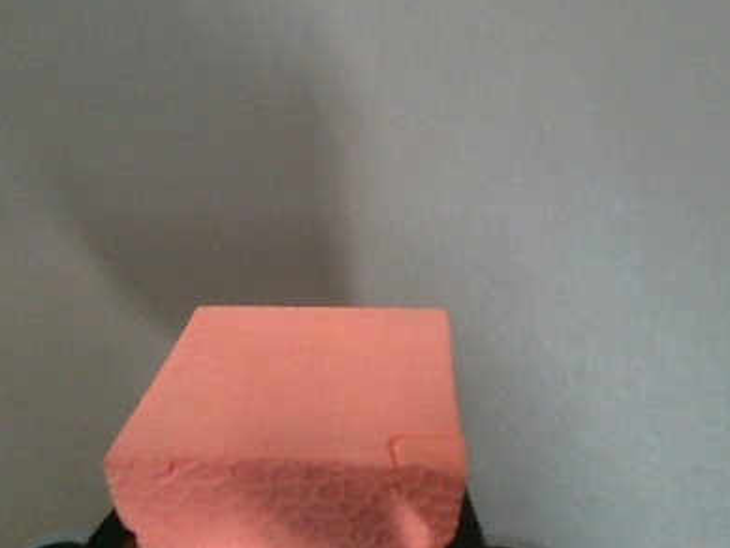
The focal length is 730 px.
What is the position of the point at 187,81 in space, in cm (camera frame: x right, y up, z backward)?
(-5.5, 5.9, -22.0)

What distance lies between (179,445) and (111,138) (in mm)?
133

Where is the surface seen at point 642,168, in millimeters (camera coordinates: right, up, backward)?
(87, 33, -230)

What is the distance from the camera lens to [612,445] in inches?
10.24

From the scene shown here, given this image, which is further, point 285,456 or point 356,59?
point 356,59

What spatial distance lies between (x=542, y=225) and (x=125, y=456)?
0.157 meters

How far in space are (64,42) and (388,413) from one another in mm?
158

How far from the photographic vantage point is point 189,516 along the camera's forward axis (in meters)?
0.124

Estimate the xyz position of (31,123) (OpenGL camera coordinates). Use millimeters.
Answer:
(-104, 47, -223)

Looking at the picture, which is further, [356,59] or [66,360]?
[66,360]

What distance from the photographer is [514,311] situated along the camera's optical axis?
0.245 meters

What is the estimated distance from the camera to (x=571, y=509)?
26.8 cm

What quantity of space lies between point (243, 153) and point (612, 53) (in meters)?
0.117

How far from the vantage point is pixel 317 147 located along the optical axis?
22.7 cm

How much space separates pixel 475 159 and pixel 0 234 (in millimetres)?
155

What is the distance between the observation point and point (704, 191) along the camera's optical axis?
0.233 m

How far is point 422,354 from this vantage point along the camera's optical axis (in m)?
0.154

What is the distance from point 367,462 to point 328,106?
0.434 feet

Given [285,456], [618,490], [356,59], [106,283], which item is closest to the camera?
[285,456]

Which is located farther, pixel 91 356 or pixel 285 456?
pixel 91 356

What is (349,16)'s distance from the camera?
215mm

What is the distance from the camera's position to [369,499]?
12.2cm

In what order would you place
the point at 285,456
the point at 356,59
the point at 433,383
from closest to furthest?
the point at 285,456, the point at 433,383, the point at 356,59
